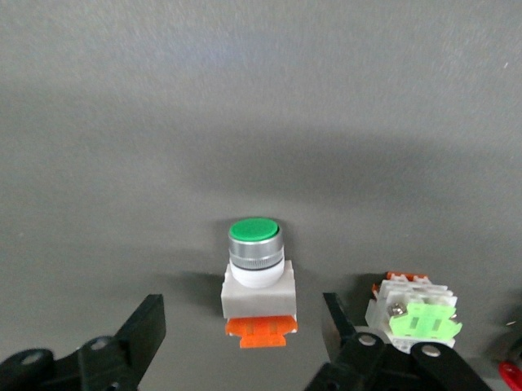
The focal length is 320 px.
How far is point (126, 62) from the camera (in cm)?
14.3
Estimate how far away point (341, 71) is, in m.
0.144
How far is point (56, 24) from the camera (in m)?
0.138
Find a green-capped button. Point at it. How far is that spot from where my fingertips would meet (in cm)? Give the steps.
Where the fingertips would meet: at (243, 318), depth: about 16.4 cm
Green-capped button: at (256, 228), depth: about 15.6 cm
Ahead = object depth - fingertip depth = 15.6 - 16.4 = -0.8 cm
Right of the fingertips: about 0.7 cm
Down from the fingertips: about -4.8 cm
Straight-line distance = sqrt(ahead^2 + right^2 + down^2) = sqrt((-0.8)^2 + 0.7^2 + (-4.8)^2) = 4.9 cm
